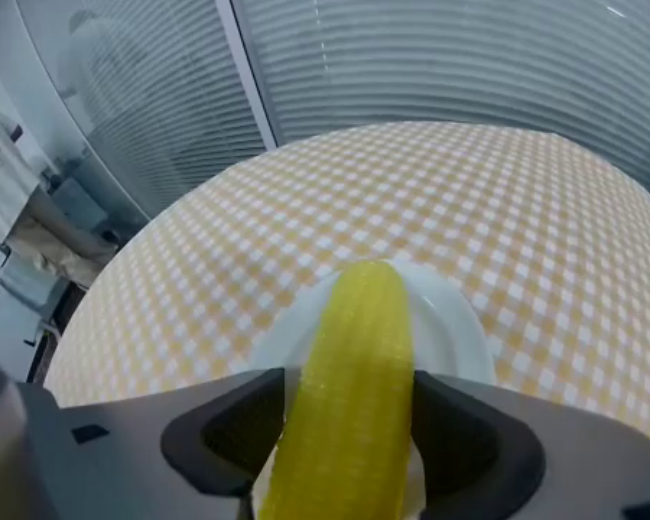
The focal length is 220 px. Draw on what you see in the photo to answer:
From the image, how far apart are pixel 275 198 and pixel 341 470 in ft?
0.713

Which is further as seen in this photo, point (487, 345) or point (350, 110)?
point (350, 110)

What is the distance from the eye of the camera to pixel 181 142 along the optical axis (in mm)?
600

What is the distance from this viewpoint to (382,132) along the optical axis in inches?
10.88

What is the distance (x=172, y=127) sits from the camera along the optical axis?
1.833ft

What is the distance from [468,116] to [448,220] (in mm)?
335

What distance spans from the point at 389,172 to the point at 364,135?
0.110 m

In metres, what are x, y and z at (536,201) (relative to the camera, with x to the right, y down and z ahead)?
(0.193, -0.056, 0.147)

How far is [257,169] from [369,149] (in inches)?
5.63

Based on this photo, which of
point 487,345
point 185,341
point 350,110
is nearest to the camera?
point 487,345

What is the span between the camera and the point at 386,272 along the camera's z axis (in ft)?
0.345

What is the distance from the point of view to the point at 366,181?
0.206 meters

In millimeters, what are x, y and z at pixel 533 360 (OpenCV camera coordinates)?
(113, 55, 82)

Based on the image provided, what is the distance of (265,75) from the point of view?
38.7 centimetres

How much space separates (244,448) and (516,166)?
0.319m

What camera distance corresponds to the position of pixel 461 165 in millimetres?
196

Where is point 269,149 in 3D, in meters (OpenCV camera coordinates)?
(-0.146, -0.284, 0.530)

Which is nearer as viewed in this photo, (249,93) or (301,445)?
(301,445)

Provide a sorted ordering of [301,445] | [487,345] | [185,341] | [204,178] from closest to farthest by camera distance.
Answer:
[301,445] < [487,345] < [185,341] < [204,178]

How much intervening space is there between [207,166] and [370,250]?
0.724 metres

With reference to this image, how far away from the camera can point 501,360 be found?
89 mm

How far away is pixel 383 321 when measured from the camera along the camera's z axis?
93 mm
